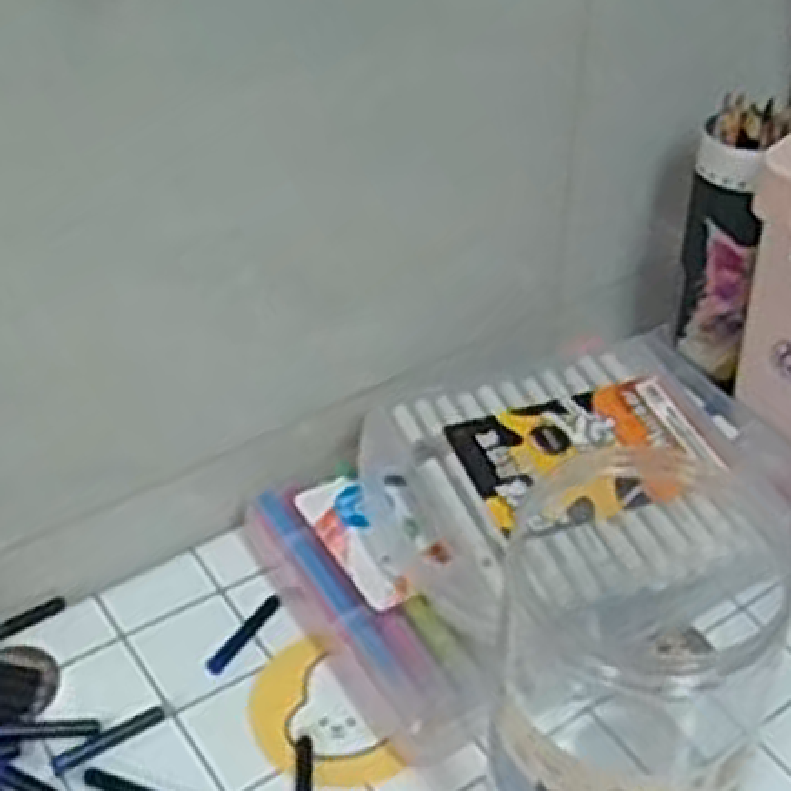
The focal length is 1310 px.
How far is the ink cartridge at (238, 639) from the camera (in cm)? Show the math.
Edge pixels: (278, 596), (208, 673)
Real size ≈ 4.6 cm
Size in the image = sqrt((278 - 208)^2 + (673 - 596)^2) = 104 px
Depth = focal length * real size / size in the image = 1310 * 4.6 / 104 = 57.9 cm
